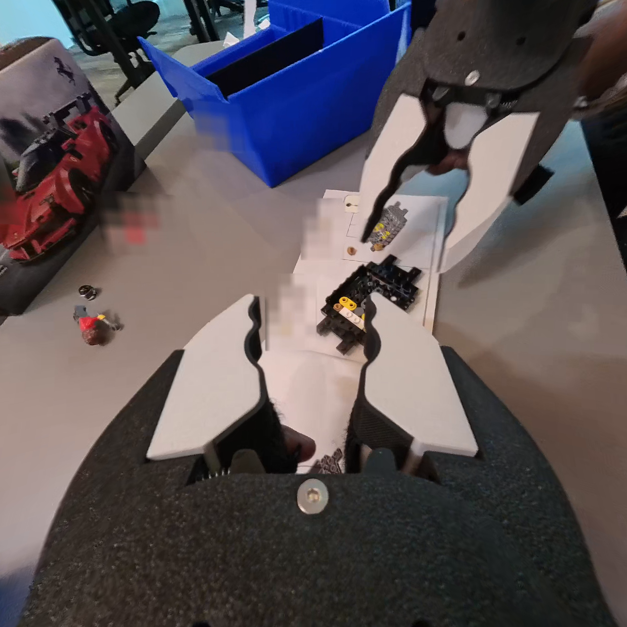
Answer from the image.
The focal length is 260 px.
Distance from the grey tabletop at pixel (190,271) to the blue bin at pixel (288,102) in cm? That's roughly 19.5 centimeters.
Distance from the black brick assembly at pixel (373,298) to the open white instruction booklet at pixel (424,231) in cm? That's roughly 16.6 centimeters.
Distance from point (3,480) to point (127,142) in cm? That's roughly 39.6 centimeters.
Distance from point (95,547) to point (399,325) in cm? That's roughly 9.8 centimeters.
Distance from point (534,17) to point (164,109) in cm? That's roughly 57.8 centimeters.
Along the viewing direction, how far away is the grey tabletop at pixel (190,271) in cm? It's roughly 27.7 centimeters from the lens.
